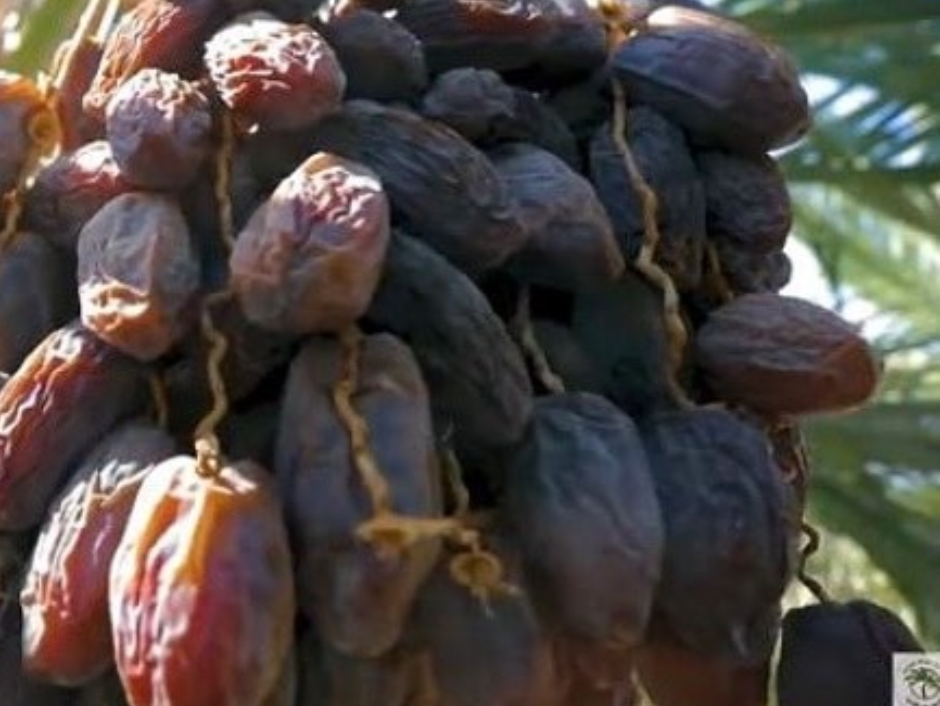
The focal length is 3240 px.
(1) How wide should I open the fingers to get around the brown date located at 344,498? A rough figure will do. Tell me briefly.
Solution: 0.02 m
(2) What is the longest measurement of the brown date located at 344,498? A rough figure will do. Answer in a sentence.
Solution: It measures roughly 0.04 m.
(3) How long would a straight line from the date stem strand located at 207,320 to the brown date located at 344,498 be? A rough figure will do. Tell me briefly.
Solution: Estimated: 0.04 m.
